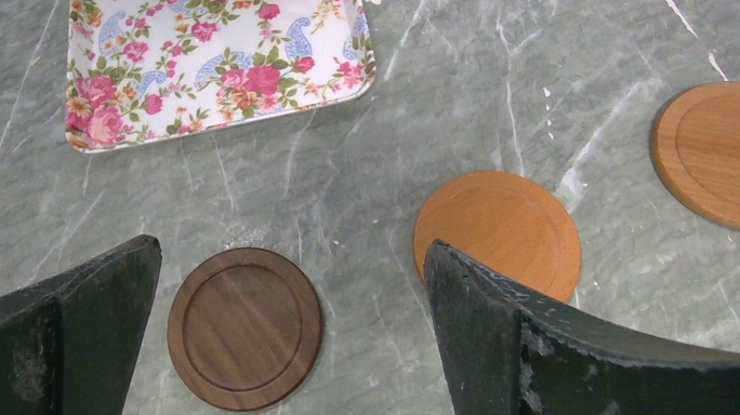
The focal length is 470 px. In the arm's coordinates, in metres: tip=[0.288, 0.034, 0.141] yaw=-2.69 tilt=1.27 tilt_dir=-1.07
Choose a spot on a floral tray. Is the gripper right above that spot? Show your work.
Floral tray: at (199, 56)
Going straight down, the gripper lands at: (332, 303)
Offset right in the picture ≈ -0.094 m
Offset up in the picture ≈ 0.173 m
Picture right, in the arm's axes = (cos(yaw), sin(yaw)) = (cos(-2.69), sin(-2.69)) = (-0.900, -0.436)
Picture up, in the arm's axes = (-sin(yaw), cos(yaw)) = (0.436, -0.900)
Move = offset right × picture right + offset up × picture up = -0.094 × (-0.900, -0.436) + 0.173 × (0.436, -0.900) = (0.160, -0.115) m
Target = tip + move = (0.288, 0.034) + (0.160, -0.115) = (0.448, -0.081) m
Length of the move = √(0.160² + (-0.115)²) = 0.197 m
Lined up (within 0.02 m)? 0.197 ≥ 0.02, so no
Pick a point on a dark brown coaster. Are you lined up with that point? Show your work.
Dark brown coaster: at (243, 333)
Going straight down, the gripper lands at: (332, 303)
Offset right in the picture ≈ -0.049 m
Offset up in the picture ≈ -0.017 m
Picture right, in the arm's axes = (cos(yaw), sin(yaw)) = (cos(-2.69), sin(-2.69)) = (-0.900, -0.436)
Picture up, in the arm's axes = (-sin(yaw), cos(yaw)) = (0.436, -0.900)
Move = offset right × picture right + offset up × picture up = -0.049 × (-0.900, -0.436) + (-0.017) × (0.436, -0.900) = (0.037, 0.037) m
Target = tip + move = (0.288, 0.034) + (0.037, 0.037) = (0.325, 0.071) m
Length of the move = √(0.037² + 0.037²) = 0.052 m
Lined up (within 0.02 m)? 0.052 ≥ 0.02, so no
